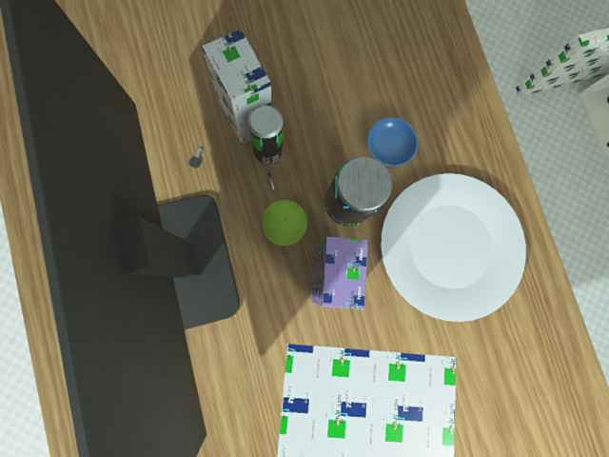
Compute the depth of the plate seen at (453, 248) in camera coordinates. Answer in a sentence.
The plate seen at (453, 248) is at a depth of 72 cm.
I want the one farther from the camera, the monitor seen at (105, 253) or the box seen at (340, 272). Answer in a sentence.
Of the monitor seen at (105, 253) and the box seen at (340, 272), the more remote from the camera is the box.
Please identify which of the spot at (579, 273) and the spot at (569, 363) is nearest the camera. Answer in a sentence.
In the depth comparison of the spot at (579, 273) and the spot at (569, 363), the closer one is the spot at (569, 363).
From the camera's point of view, how much farther is the spot at (570, 259) than the spot at (367, 189)? Answer in a sentence.
Compared with the spot at (367, 189), the spot at (570, 259) is farther from the lens by 85 cm.
Who's closer to the camera, the spot at (67, 104) or the spot at (563, 450)? Answer in a sentence.
Comparing how far the spot at (67, 104) and the spot at (563, 450) are from the camera, the nearer is the spot at (67, 104).
I need to know: is the spot at (416, 298) over 160 cm from the camera? Reply YES or NO.
NO
